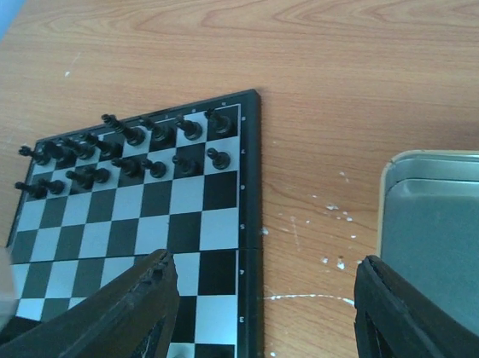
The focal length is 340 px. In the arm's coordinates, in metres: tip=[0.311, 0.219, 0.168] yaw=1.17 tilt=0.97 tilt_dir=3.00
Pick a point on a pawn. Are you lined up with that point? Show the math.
Pawn: pixel (157, 168)
Going straight down, the gripper lands at: (350, 291)
Error right in the image ≈ -0.155 m
Error up in the image ≈ 0.103 m
Image right, in the arm's axes = (cos(yaw), sin(yaw)) = (cos(1.17), sin(1.17)) = (0.390, 0.921)
Image up, in the arm's axes = (-sin(yaw), cos(yaw)) = (-0.921, 0.390)
Move = error right · image right + error up · image up = -0.155 · (0.390, 0.921) + 0.103 · (-0.921, 0.390) = (-0.155, -0.103) m
Goal = tip + move = (0.311, 0.219) + (-0.155, -0.103) = (0.156, 0.116) m
Distance to move = √((-0.155)² + (-0.103)²) = 0.186 m
Lined up (within 0.02 m)? 0.186 ≥ 0.02, so no
